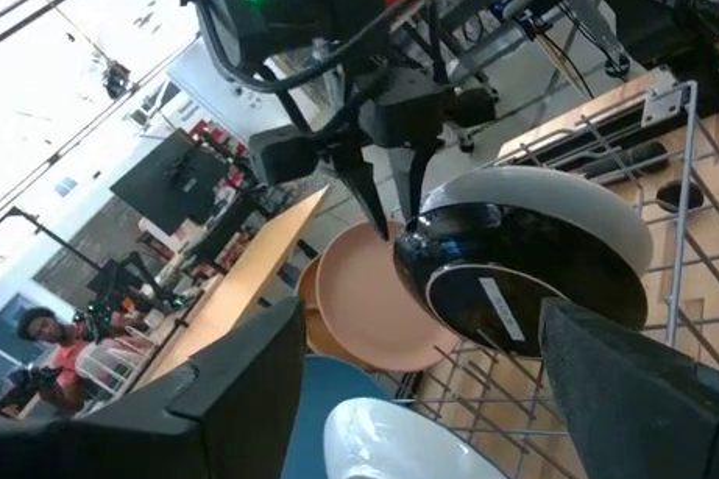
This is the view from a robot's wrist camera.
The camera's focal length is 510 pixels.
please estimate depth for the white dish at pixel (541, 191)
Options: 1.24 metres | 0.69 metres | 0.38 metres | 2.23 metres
0.38 metres
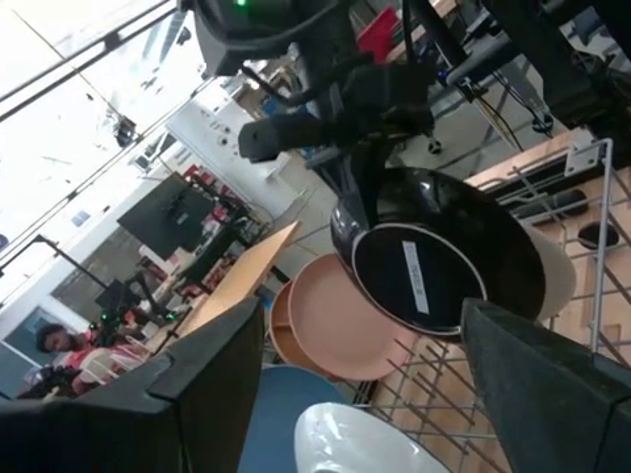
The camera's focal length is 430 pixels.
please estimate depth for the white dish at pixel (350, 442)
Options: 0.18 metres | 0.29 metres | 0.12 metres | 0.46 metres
0.29 metres
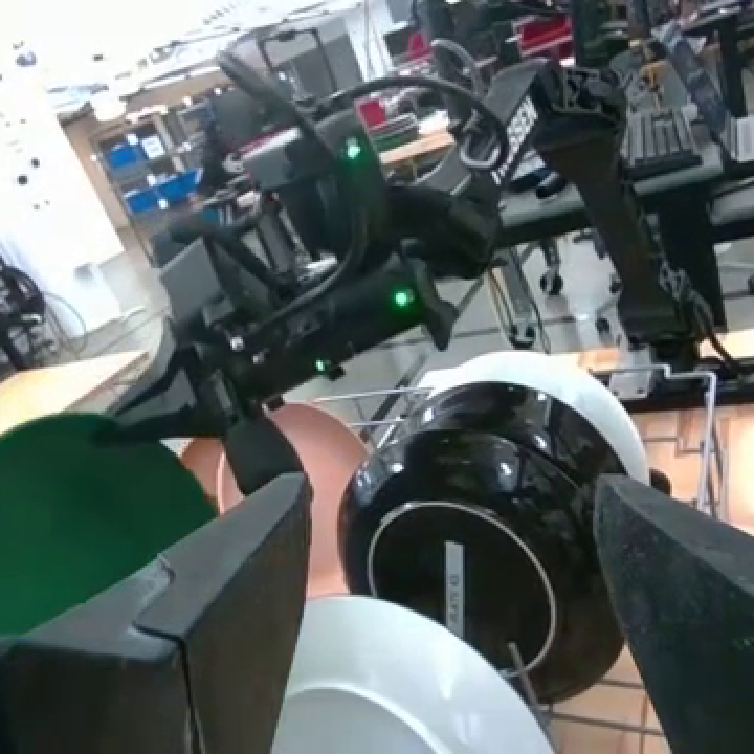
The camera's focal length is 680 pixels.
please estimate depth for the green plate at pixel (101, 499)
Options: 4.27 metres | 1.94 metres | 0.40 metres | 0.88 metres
0.40 metres
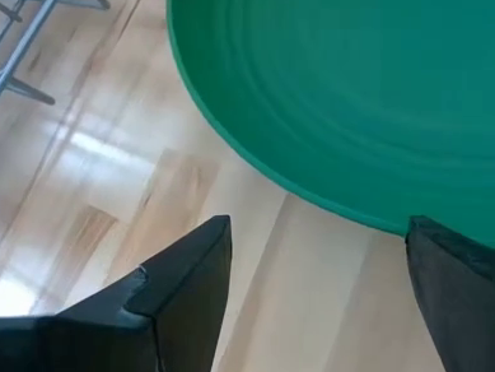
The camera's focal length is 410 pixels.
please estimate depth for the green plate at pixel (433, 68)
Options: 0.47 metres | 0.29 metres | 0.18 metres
0.18 metres
